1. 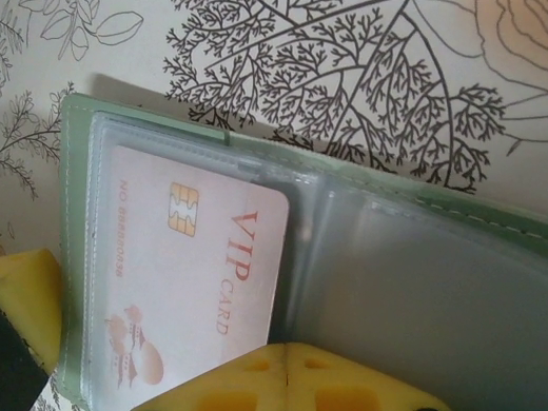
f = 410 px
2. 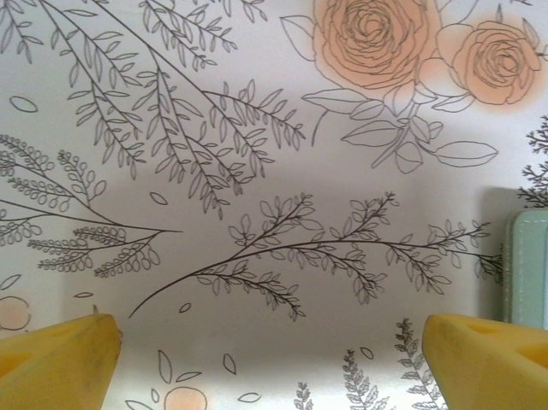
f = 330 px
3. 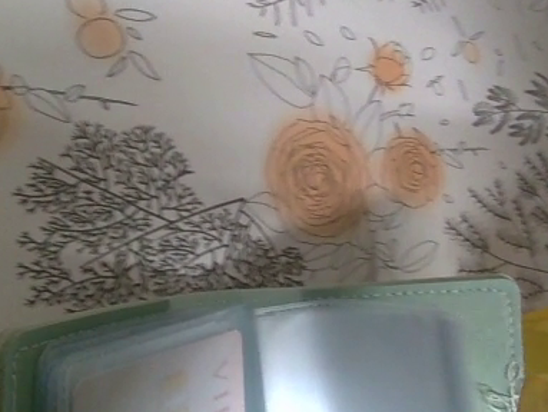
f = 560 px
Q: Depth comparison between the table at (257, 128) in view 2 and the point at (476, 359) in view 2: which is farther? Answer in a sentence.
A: Checking the table at (257, 128) in view 2 against the point at (476, 359) in view 2, the farther from the camera turns out to be the table at (257, 128) in view 2.
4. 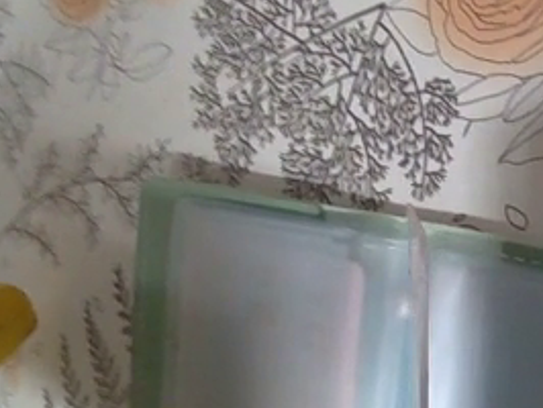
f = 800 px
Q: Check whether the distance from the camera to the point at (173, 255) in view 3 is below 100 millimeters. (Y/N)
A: N
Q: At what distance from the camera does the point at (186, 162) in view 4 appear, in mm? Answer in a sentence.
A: Measured from the camera, the point at (186, 162) in view 4 is 208 millimeters away.
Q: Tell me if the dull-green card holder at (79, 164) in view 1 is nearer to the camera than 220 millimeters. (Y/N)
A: Y
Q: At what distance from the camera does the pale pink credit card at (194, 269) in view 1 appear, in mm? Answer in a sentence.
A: The z-distance from the camera to the pale pink credit card at (194, 269) in view 1 is 104 millimeters.
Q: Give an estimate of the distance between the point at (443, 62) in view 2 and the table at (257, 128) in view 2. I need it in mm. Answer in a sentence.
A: Measured point to point, the point at (443, 62) in view 2 and the table at (257, 128) in view 2 are 63 millimeters apart.
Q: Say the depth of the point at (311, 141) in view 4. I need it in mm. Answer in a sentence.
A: The point at (311, 141) in view 4 lies at roughly 175 millimeters from the camera.
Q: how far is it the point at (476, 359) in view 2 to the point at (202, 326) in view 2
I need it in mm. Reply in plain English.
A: Straight-line distance, the point at (476, 359) in view 2 to the point at (202, 326) in view 2: 73 millimeters.
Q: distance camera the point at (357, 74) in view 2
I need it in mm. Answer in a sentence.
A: The camera is separated from the point at (357, 74) in view 2 by 103 millimeters.
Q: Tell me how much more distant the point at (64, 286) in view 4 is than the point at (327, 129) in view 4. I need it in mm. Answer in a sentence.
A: Seen from the camera, the point at (64, 286) in view 4 lies further off than the point at (327, 129) in view 4 by about 82 millimeters.
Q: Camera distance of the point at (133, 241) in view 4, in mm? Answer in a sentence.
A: The scene depth at the point at (133, 241) in view 4 is 226 millimeters.
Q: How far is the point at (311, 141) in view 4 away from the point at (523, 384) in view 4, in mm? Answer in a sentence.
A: The direct distance between the point at (311, 141) in view 4 and the point at (523, 384) in view 4 works out to 72 millimeters.
